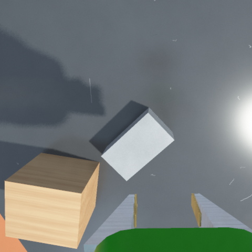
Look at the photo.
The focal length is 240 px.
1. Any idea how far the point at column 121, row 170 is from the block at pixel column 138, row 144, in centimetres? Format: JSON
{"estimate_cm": 3.0}
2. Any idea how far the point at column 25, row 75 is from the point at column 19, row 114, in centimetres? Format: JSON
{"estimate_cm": 4.0}
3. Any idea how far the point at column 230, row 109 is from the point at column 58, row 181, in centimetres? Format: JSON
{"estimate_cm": 16.7}
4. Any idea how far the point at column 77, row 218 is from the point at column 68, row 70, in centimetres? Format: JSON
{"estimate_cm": 13.2}
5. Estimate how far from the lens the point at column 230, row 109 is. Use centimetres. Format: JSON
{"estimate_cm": 21.6}
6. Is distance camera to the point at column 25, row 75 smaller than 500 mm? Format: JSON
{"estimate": true}
